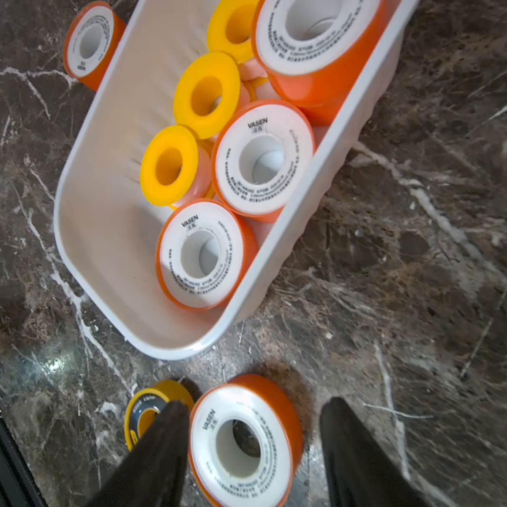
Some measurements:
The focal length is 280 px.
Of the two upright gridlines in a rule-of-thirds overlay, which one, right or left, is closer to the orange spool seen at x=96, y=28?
left
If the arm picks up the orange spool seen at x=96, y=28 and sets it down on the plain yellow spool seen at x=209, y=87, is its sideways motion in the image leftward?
no
